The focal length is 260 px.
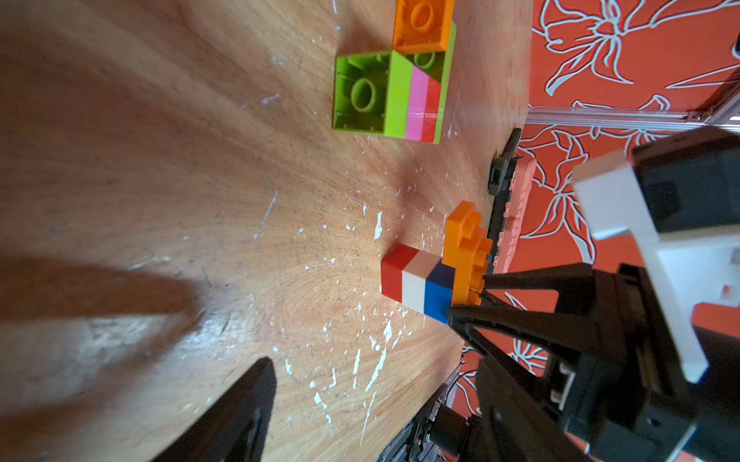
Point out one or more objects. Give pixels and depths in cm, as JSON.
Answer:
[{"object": "orange brick", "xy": [465, 248], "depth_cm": 15.8}, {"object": "flecked wooden table", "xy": [199, 180], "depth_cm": 8.6}]

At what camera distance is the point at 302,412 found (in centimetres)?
16.2

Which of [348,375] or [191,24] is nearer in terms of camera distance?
[191,24]

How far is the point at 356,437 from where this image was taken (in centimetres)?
23.9

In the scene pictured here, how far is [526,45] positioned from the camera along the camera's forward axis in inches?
20.51

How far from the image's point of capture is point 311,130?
0.12 m

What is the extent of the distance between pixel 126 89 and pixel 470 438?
61.0cm

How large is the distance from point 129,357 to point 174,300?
0.02 metres

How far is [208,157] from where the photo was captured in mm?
87

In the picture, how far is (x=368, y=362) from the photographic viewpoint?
227mm

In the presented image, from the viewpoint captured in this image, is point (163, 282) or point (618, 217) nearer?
point (163, 282)

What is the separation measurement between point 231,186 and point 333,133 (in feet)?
0.19

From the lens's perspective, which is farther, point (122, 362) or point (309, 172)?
point (309, 172)

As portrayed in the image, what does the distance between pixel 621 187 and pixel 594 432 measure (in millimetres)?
116

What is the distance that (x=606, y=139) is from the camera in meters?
0.73

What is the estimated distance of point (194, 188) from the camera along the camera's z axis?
0.09 metres

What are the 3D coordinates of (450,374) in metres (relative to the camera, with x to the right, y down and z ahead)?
(0.186, 0.343, 0.629)

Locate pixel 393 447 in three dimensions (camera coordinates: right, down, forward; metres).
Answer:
(0.027, 0.292, 0.360)
